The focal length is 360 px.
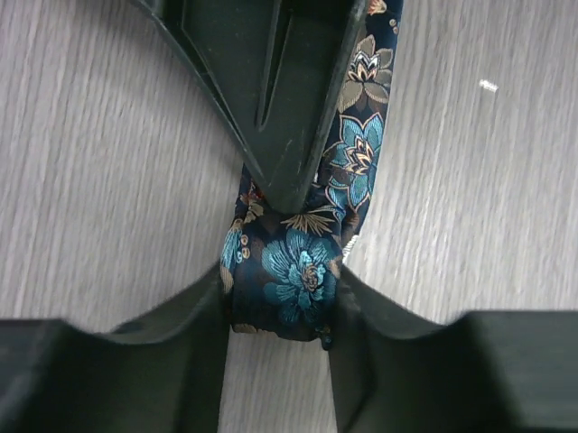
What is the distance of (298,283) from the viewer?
116 mm

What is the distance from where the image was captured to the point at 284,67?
0.11 meters

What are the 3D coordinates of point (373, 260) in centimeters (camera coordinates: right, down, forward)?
(3.7, 1.9, 15.7)

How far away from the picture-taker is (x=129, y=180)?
0.495 ft

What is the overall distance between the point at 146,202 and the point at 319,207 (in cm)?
7.6

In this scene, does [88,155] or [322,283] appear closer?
[322,283]

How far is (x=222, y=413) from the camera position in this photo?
5.87 inches

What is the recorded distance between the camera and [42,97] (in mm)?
149

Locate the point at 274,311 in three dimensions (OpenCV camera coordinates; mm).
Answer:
(-5, 31, 118)

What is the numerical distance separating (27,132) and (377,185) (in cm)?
15.2

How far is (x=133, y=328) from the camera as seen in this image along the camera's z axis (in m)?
0.07

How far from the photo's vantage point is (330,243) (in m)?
0.12

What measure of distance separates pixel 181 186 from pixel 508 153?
149 millimetres

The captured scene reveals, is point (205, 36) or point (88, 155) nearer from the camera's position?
point (205, 36)

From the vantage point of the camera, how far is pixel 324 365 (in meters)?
0.15

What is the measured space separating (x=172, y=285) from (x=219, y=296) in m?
0.06

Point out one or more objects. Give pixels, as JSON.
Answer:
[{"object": "tie", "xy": [357, 161]}]
